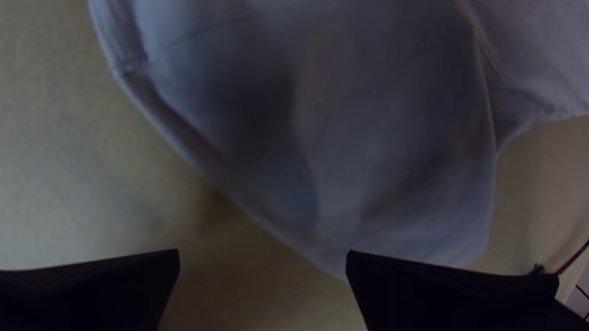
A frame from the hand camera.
[request] How much farther than the point at (x=328, y=71) is the point at (x=335, y=299) from the camera?
(A) 2.4 in (B) 1.3 in
[reply] (B) 1.3 in
[request] How far from the camera would you say the point at (x=417, y=134) is?
(A) 2.7 in (B) 1.5 in (C) 4.9 in
[reply] (C) 4.9 in
[request] What's the depth of the point at (x=65, y=79) in this frame?
(A) 6.5 in (B) 12.2 in (C) 3.5 in (D) 1.9 in
[reply] (C) 3.5 in
[request] Give the depth of the point at (x=373, y=325) relative to the camera.
(A) 3.3 in (B) 30.7 in (C) 6.9 in (D) 14.5 in
[reply] (A) 3.3 in
[request] Is the camera more than 2.7 in away from the point at (x=263, y=288)?
(A) Yes (B) No
[reply] (A) Yes
[request] please estimate depth for the point at (x=469, y=100)
(A) 1.2 in (B) 4.8 in (C) 2.4 in
[reply] (B) 4.8 in
[request] From the point at (x=469, y=100), how far is the point at (x=373, y=325)?
(A) 9.2 in (B) 4.4 in (C) 19.0 in (D) 39.2 in
[reply] (B) 4.4 in
